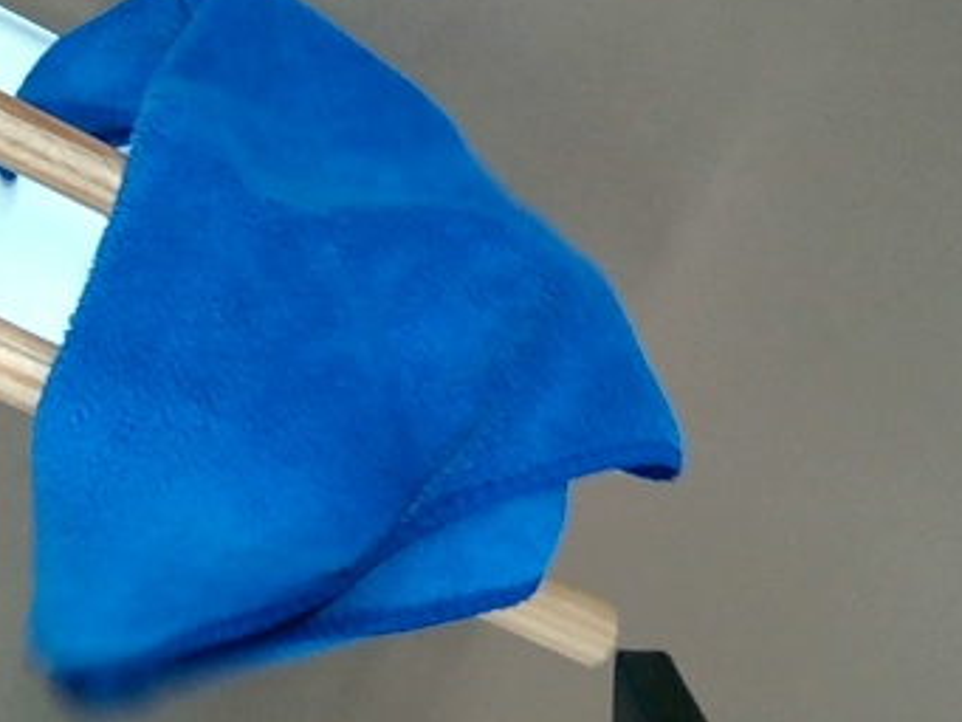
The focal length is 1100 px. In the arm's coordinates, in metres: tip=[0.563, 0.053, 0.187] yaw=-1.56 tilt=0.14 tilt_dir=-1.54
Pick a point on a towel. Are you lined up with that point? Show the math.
Towel: at (339, 379)
Where the gripper would land: (284, 611)
Offset right in the image: about 0.013 m
Offset up in the image: about 0.037 m
Image right, in the arm's axes = (cos(yaw), sin(yaw)) = (cos(-1.56), sin(-1.56)) = (0.011, -1.000)
Image up, in the arm's axes = (-sin(yaw), cos(yaw)) = (1.000, 0.011)
Move = offset right * image right + offset up * image up = 0.013 * (0.011, -1.000) + 0.037 * (1.000, 0.011) = (0.037, -0.013) m
New position = tip + move = (0.563, 0.053) + (0.037, -0.013) = (0.600, 0.040) m
Length of the move = sqrt(0.037^2 + (-0.013)^2) = 0.039 m
Lined up (within 0.02 m)? 0.039 >= 0.02, so no
